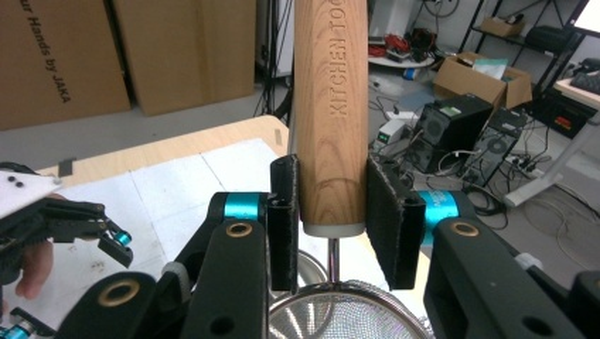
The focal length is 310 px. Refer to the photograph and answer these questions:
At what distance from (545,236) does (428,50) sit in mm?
2194

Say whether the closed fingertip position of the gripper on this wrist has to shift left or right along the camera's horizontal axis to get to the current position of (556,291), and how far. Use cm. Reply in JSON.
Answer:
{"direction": "right", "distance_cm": 4.2}

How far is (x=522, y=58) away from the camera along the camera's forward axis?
2.710 meters

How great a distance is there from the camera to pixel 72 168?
558 millimetres

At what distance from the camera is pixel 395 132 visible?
1758 millimetres

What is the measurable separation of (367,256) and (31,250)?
401mm

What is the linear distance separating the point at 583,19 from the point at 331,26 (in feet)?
5.278

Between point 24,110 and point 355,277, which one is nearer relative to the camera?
point 355,277

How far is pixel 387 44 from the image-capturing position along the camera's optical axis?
9.430 ft

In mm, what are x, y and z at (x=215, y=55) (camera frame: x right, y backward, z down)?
(-509, -1880, -705)

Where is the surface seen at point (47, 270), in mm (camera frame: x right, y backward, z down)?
(-253, -307, 101)

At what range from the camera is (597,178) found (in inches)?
76.00

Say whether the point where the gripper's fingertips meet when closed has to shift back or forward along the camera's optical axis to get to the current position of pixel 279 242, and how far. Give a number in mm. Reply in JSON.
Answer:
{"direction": "back", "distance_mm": 34}

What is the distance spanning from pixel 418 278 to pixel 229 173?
361 mm

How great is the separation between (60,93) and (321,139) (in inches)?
79.32

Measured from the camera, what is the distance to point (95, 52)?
1.591 meters

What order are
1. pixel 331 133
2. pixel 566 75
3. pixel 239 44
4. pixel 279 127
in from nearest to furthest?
1. pixel 331 133
2. pixel 279 127
3. pixel 239 44
4. pixel 566 75

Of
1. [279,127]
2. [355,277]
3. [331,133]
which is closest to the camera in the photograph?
[331,133]

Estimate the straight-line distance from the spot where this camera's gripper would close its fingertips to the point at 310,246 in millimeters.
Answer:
367

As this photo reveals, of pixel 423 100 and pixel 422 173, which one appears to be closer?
pixel 422 173

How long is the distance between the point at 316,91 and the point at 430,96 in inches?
110.36

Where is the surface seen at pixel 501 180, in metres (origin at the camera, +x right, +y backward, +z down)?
(1.169, -1.757, 0.056)

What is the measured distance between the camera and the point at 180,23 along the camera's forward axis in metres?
1.650

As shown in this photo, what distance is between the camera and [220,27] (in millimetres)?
1791

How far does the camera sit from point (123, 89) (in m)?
1.776

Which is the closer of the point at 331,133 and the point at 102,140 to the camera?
the point at 331,133

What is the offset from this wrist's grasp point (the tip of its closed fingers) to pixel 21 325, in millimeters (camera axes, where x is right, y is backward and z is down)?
(-233, -136, 118)
